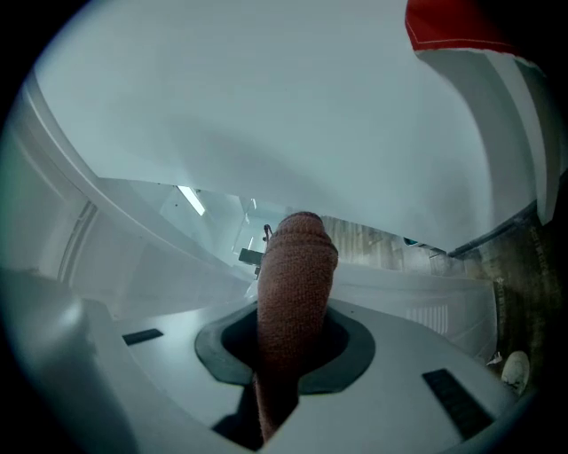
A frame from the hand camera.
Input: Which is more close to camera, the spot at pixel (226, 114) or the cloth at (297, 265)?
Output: The cloth at (297, 265).
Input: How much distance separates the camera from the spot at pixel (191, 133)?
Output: 202 mm.
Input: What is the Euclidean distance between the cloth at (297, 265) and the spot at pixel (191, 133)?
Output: 319 mm.
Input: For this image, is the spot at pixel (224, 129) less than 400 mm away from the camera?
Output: Yep.
